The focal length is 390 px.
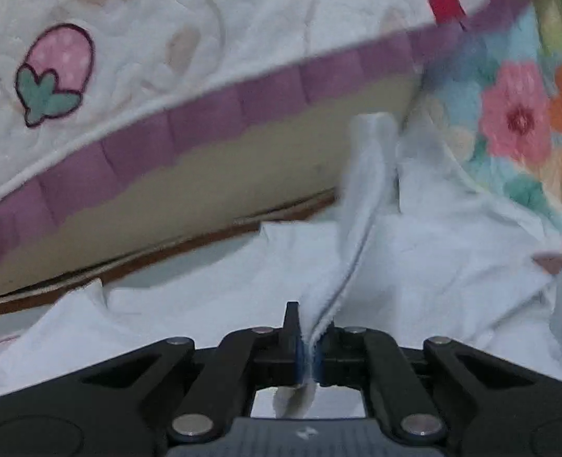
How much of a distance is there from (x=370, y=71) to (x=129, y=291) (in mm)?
300

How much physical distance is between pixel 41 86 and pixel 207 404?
27.6 centimetres

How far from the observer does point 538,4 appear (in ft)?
1.281

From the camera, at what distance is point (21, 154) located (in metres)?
0.254

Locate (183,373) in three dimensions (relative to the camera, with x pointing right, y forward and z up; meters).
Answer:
(-0.024, 0.087, -0.034)

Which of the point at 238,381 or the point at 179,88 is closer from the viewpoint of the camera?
the point at 238,381

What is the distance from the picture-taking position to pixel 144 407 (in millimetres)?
67

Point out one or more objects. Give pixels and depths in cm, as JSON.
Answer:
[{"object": "white garment", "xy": [431, 264], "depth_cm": 36.4}]

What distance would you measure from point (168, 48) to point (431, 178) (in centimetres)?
35.8

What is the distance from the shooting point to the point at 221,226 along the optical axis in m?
0.413

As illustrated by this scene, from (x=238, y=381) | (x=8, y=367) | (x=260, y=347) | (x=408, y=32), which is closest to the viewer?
(x=238, y=381)

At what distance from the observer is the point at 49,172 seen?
271mm

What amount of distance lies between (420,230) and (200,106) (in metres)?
0.262

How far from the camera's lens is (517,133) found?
465mm

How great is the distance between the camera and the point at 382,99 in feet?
1.408

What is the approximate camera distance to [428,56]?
0.353 m

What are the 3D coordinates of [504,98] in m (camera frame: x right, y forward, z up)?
(0.294, 0.438, 0.173)

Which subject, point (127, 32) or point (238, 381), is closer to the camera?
point (238, 381)
